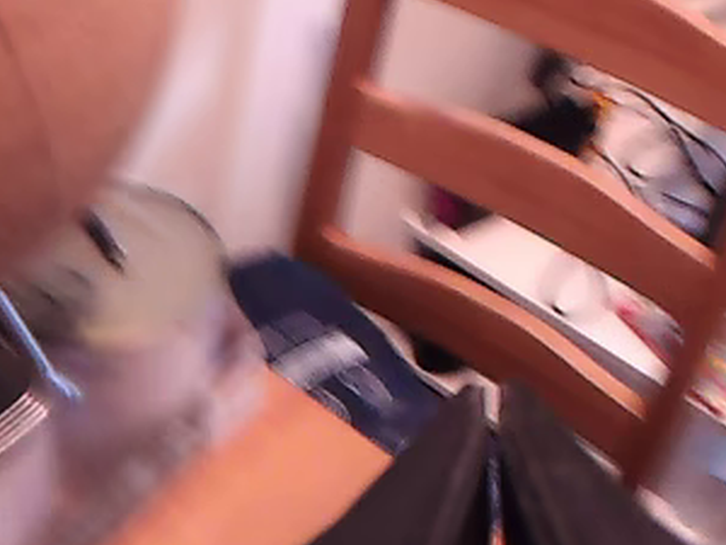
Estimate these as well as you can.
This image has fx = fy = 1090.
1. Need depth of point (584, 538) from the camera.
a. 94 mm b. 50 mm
a
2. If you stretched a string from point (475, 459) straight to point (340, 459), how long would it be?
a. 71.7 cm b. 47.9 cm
b
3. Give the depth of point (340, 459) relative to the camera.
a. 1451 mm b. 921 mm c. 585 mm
c
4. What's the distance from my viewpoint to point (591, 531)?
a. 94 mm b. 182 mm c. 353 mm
a
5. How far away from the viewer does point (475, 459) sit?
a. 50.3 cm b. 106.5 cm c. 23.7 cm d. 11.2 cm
d
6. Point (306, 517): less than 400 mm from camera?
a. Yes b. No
b
